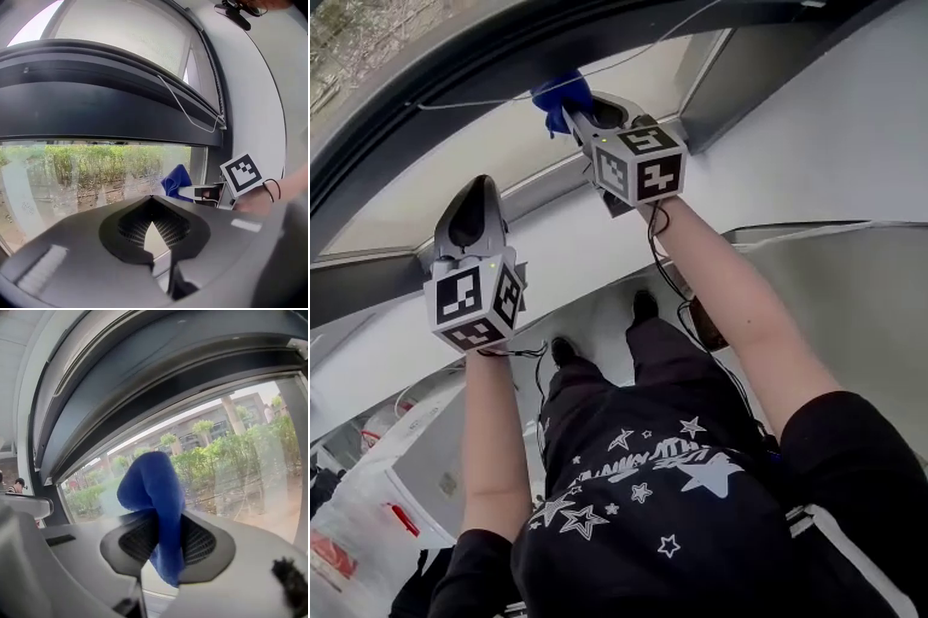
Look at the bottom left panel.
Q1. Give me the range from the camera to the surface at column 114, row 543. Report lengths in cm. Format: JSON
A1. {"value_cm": 5.1}

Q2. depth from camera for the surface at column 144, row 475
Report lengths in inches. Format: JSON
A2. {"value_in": 4.0}

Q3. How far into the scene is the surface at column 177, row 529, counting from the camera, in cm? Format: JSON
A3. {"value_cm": 8.3}

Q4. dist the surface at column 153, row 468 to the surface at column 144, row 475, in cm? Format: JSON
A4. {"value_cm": 1.1}

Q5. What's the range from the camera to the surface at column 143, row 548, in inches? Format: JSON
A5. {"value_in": 3.0}

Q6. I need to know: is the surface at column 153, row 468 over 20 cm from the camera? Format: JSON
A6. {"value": false}

